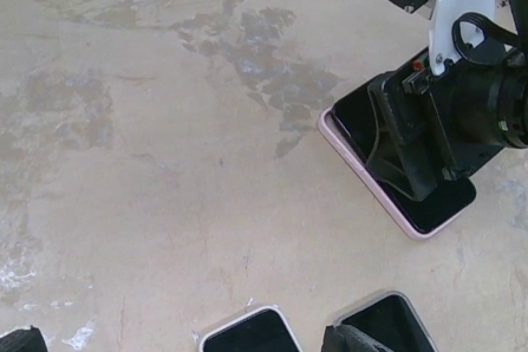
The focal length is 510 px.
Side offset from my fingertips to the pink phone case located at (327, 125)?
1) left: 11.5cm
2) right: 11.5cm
2)
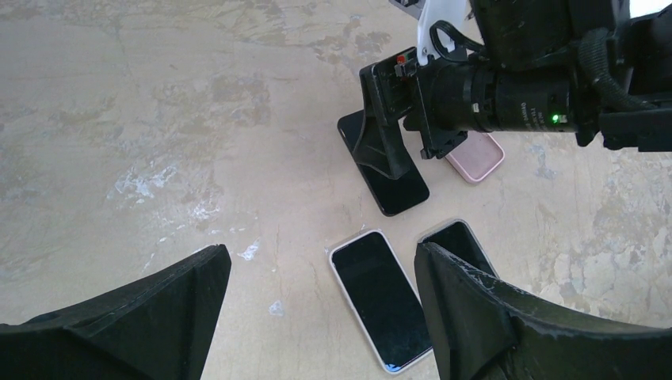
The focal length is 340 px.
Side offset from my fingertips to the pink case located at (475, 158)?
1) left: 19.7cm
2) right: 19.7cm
2)
